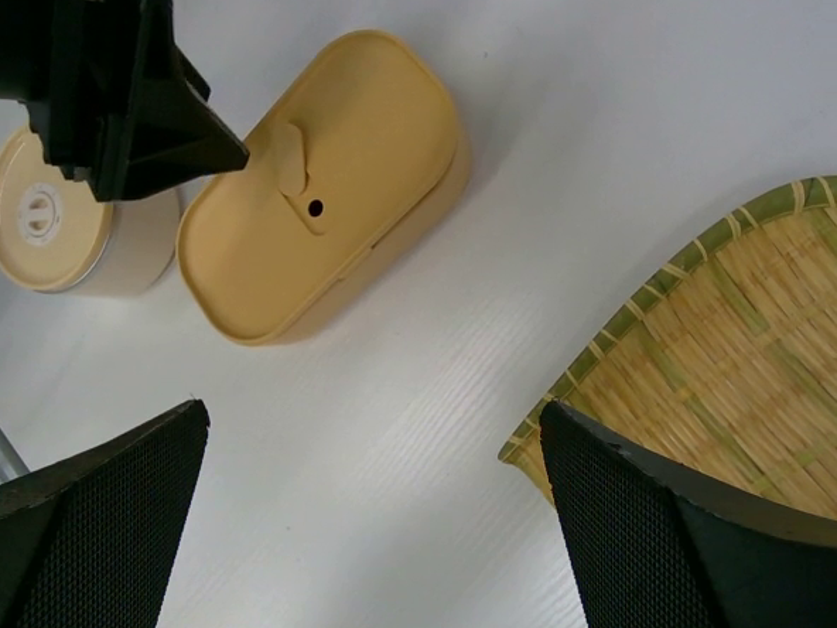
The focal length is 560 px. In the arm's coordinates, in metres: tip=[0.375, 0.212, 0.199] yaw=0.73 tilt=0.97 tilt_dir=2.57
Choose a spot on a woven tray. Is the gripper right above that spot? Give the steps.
Woven tray: pixel (713, 368)
Spot straight below the gripper: (487, 385)
Error right in the picture ≈ 0.114 m
Error up in the picture ≈ 0.011 m
Picture right, in the arm's axes = (cos(yaw), sin(yaw)) = (cos(0.73), sin(0.73)) = (0.745, 0.667)
Picture up, in the arm's axes = (-sin(yaw), cos(yaw)) = (-0.667, 0.745)
Move = error right × picture right + error up × picture up = 0.114 × (0.745, 0.667) + 0.011 × (-0.667, 0.745) = (0.078, 0.084) m
Target = tip + move = (0.375, 0.212) + (0.078, 0.084) = (0.453, 0.296) m
Distance to move = √(0.078² + 0.084²) = 0.115 m
Lined up (within 0.02 m)? 0.115 ≥ 0.02, so no
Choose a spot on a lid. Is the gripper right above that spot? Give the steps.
Lid: pixel (361, 137)
Spot straight below the gripper: (487, 385)
Error right in the picture ≈ -0.058 m
Error up in the picture ≈ 0.133 m
Picture right, in the arm's axes = (cos(yaw), sin(yaw)) = (cos(0.73), sin(0.73)) = (0.745, 0.667)
Picture up, in the arm's axes = (-sin(yaw), cos(yaw)) = (-0.667, 0.745)
Move = error right × picture right + error up × picture up = -0.058 × (0.745, 0.667) + 0.133 × (-0.667, 0.745) = (-0.132, 0.060) m
Target = tip + move = (0.375, 0.212) + (-0.132, 0.060) = (0.243, 0.272) m
Distance to move = √((-0.132)² + 0.060²) = 0.145 m
Lined up (within 0.02 m)? 0.145 ≥ 0.02, so no
